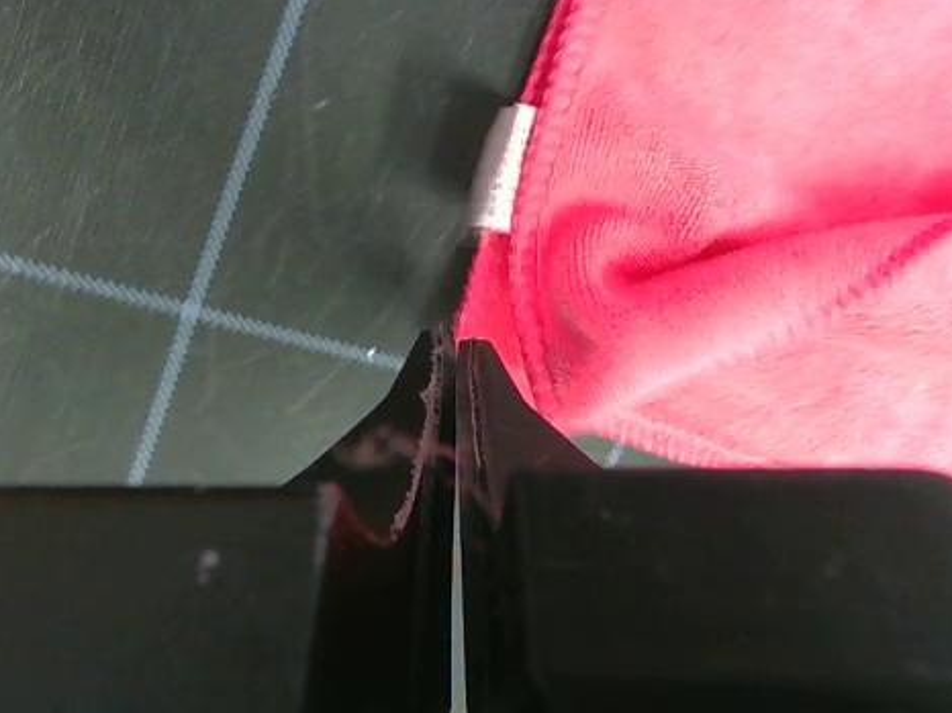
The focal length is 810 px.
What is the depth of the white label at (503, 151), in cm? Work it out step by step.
Real span: about 2.5 cm
Edge pixels: (486, 230), (514, 106)
Apparent span = sqrt((514 - 486)^2 + (230 - 106)^2) = 127 px
Depth = focal length * real span / apparent span = 810 * 2.5 / 127 = 15.9 cm
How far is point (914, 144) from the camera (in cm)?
18.1
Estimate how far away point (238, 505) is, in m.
0.03
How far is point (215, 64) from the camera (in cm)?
14.4
